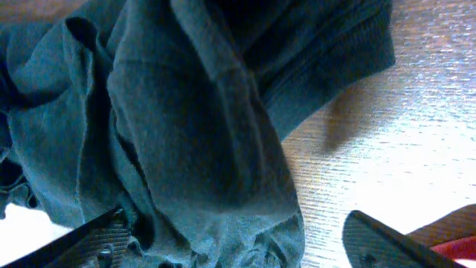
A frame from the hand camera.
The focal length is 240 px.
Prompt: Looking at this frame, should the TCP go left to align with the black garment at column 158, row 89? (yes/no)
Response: yes

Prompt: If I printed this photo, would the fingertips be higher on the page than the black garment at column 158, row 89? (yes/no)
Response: no

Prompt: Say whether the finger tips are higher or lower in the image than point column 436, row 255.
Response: higher

